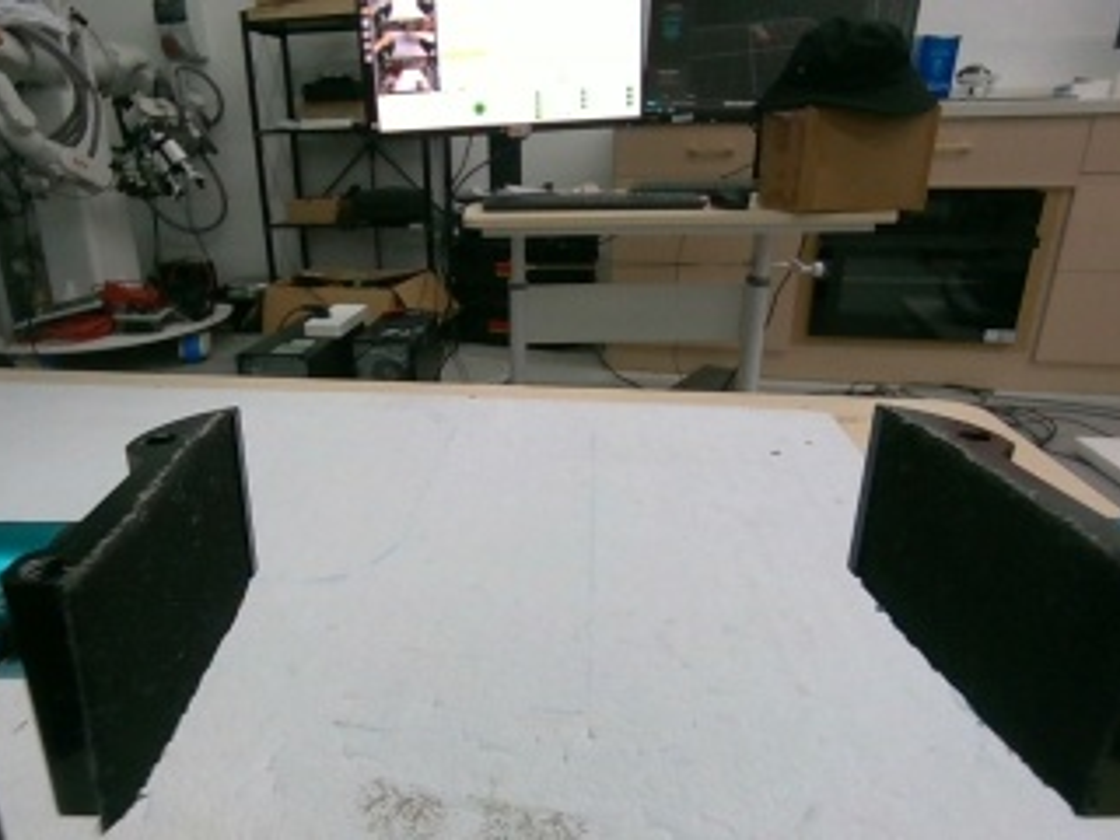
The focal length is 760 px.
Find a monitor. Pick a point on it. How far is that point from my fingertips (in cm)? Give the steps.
Where the fingertips would meet: at (533, 463), depth ≈ 11.2 cm
Monitor: at (474, 61), depth ≈ 167.0 cm
Forward = object depth - fingertip depth = 167.0 - 11.2 = 155.8 cm
Right of the fingertips ≈ -0.6 cm
Down from the fingertips ≈ -79.4 cm
Total distance = √(forward² + right² + down²) = √(155.8² + (-0.6)² + (-79.4)²) = 174.9 cm
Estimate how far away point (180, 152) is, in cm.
291.0
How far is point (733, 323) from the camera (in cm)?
196.8
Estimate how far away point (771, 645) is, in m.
0.225
